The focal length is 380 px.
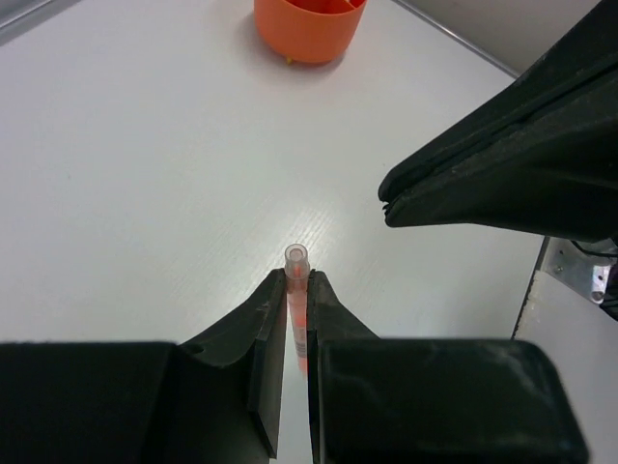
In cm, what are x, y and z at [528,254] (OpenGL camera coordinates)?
(28.7, -2.3, -49.5)

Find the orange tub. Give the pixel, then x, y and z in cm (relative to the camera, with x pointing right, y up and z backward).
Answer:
(309, 29), at (-0.3, 26.2, -47.4)

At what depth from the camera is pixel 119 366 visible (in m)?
0.034

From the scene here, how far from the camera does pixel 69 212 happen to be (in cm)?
38.6

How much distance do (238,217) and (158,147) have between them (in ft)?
0.418

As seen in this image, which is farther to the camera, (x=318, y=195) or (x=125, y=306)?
(x=318, y=195)

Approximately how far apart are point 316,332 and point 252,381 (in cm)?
2.5

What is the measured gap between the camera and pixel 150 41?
49.5 centimetres

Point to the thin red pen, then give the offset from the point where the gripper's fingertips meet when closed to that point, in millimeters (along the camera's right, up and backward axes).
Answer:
(295,259), offset (0, 9, 19)

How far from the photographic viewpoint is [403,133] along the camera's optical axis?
53.0 cm

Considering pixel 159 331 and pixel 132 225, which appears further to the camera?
pixel 132 225

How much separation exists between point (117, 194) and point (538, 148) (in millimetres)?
411

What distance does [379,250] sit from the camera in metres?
0.448

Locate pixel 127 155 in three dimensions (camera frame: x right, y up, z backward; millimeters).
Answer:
(-208, 93, -425)

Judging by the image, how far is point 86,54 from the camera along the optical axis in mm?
465

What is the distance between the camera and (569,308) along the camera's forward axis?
18.64 inches

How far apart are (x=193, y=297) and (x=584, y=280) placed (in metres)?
0.492

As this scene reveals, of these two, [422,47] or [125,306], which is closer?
[125,306]

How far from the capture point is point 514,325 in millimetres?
449
